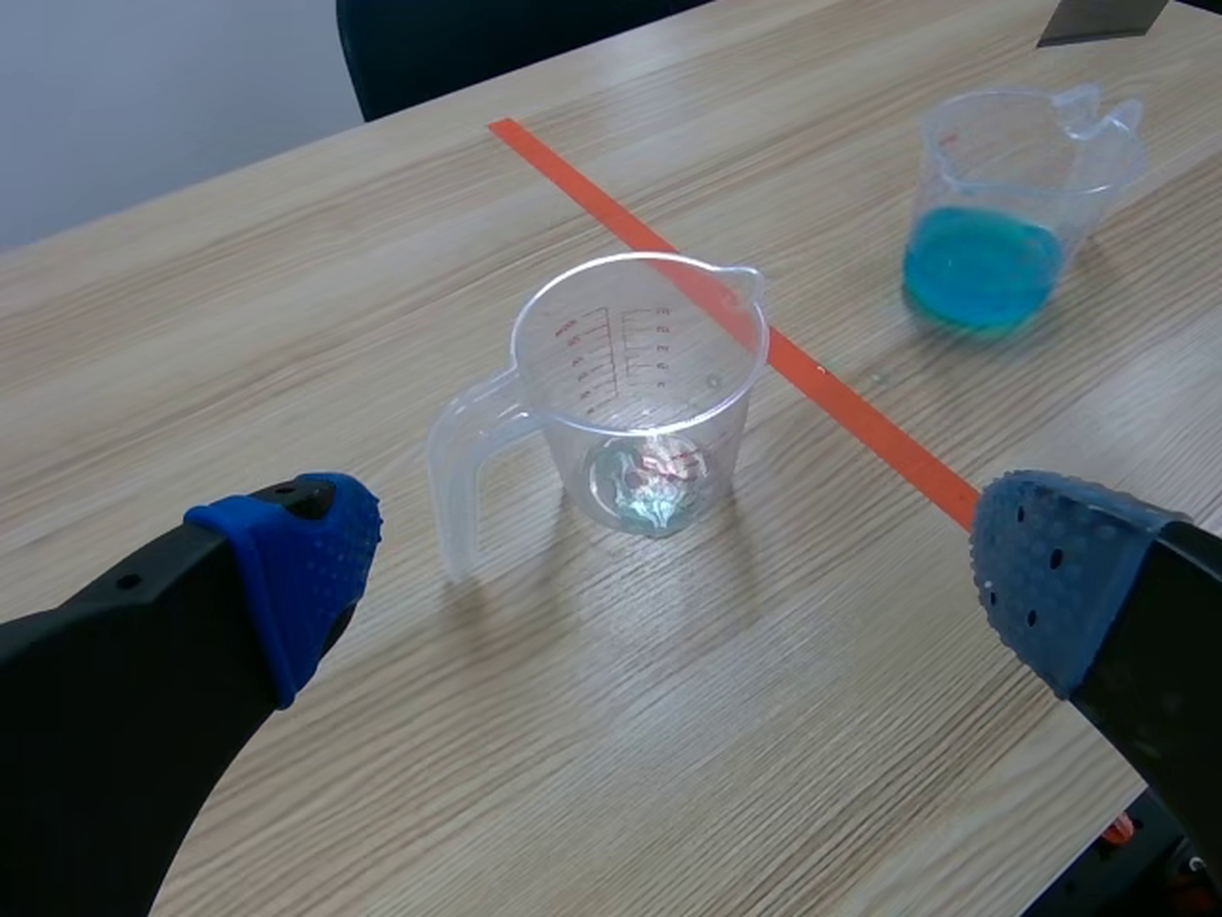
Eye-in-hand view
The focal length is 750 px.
From the viewpoint of this photo, the strip is 34 centimetres away.
The breadth of the blue liquid near (982, 268) is about 7 centimetres.
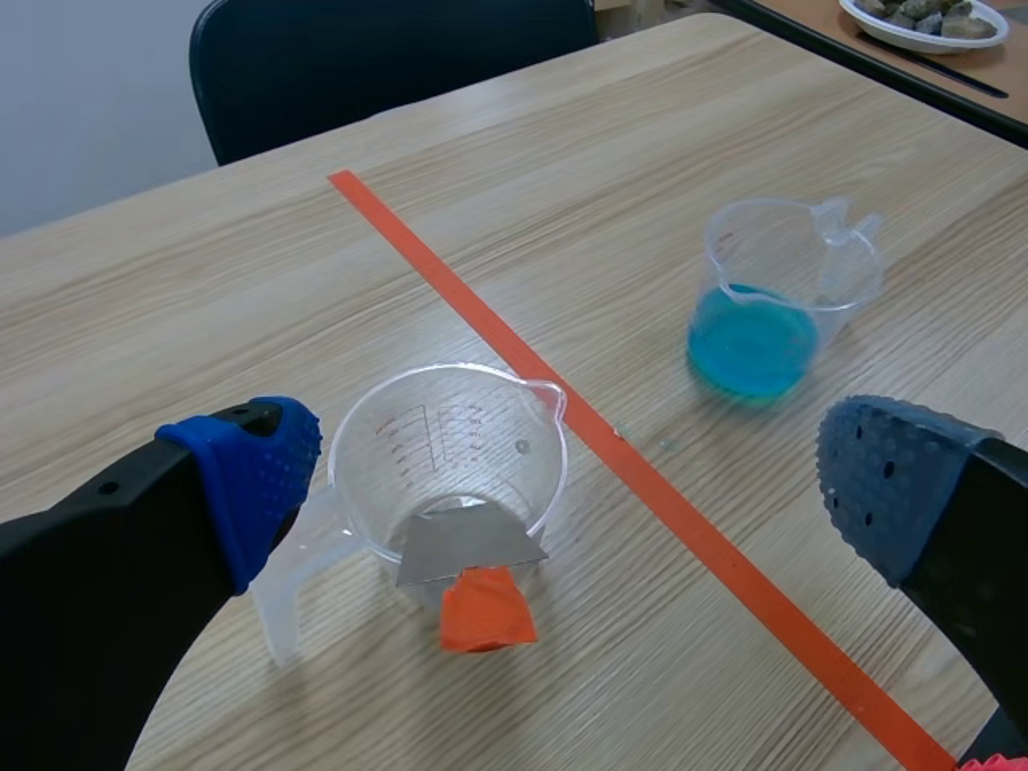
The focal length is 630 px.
From the viewpoint of this photo, the blue liquid is 35 centimetres away.
